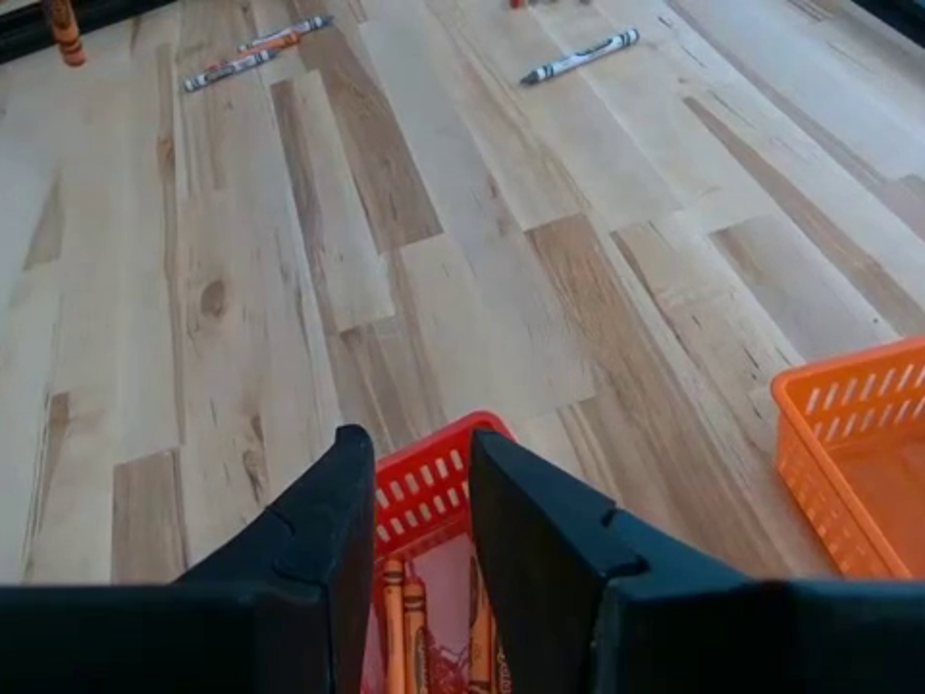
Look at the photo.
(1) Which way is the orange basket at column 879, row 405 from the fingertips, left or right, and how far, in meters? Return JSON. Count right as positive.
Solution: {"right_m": 0.194}
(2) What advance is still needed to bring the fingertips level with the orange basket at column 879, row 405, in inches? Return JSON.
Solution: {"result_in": 5.1}
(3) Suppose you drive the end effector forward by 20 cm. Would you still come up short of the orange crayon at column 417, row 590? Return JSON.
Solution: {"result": false}
